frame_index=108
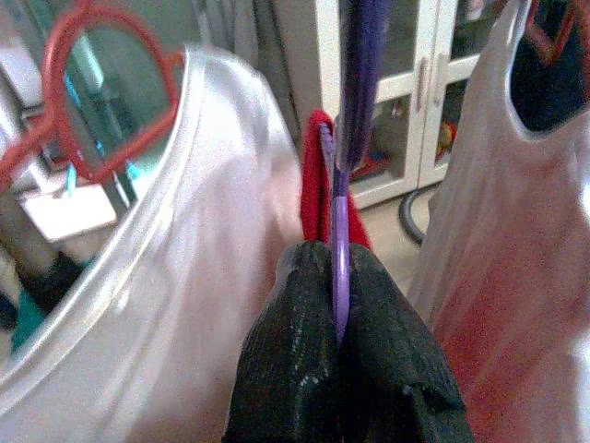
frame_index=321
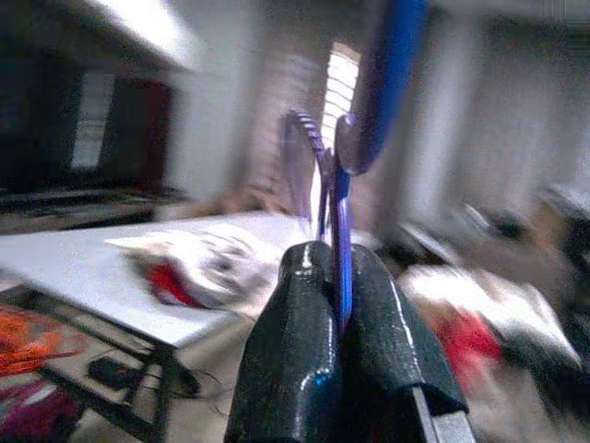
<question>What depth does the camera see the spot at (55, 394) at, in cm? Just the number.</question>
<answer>112</answer>
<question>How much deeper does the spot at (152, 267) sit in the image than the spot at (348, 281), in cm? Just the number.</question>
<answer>80</answer>
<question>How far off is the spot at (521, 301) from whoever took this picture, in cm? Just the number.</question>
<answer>109</answer>
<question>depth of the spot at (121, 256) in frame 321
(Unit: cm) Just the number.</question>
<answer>98</answer>
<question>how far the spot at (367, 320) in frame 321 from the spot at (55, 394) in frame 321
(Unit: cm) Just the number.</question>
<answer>138</answer>
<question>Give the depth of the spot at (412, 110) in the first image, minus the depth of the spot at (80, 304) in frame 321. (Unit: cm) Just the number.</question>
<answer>37</answer>
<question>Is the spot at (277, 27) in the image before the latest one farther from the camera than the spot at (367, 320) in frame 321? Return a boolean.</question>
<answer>True</answer>
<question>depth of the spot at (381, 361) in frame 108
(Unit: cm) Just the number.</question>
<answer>6</answer>
